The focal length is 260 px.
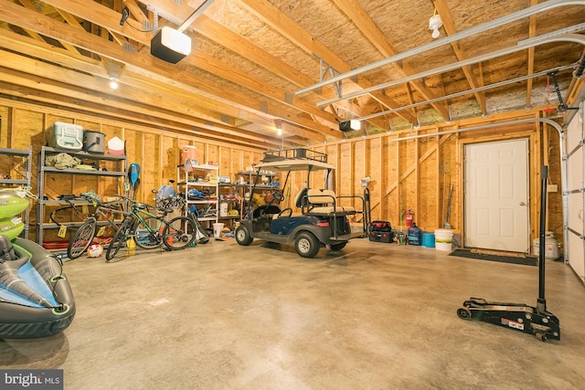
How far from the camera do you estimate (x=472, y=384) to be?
1492 millimetres

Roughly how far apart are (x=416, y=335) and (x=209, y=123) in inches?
261

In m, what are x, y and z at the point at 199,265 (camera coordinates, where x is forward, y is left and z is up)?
(4.11, 1.49, -1.13)

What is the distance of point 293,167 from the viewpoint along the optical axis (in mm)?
5305

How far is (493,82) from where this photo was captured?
205 inches

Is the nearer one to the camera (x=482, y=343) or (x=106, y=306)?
(x=482, y=343)

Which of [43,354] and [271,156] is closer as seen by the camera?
[43,354]

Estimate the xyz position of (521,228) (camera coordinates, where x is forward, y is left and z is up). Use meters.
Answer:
(5.44, -4.87, -0.72)

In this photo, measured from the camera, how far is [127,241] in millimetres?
5266

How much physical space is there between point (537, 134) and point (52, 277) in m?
7.82

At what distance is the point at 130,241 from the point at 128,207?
0.73 meters

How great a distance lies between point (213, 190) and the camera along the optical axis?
7973mm

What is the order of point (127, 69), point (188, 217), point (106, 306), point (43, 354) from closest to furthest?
1. point (43, 354)
2. point (106, 306)
3. point (127, 69)
4. point (188, 217)

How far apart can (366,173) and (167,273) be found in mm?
5885

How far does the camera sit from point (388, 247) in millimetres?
6062

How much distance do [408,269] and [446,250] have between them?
7.51ft

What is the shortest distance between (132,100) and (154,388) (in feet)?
19.1

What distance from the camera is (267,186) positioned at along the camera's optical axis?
8.66 m

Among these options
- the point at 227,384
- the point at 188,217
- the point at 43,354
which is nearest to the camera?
the point at 227,384

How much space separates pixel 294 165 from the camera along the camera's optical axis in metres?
5.13

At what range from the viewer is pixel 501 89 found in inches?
217

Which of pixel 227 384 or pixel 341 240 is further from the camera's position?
pixel 341 240

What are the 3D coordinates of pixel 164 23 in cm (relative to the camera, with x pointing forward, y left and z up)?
(362, 182, 244)
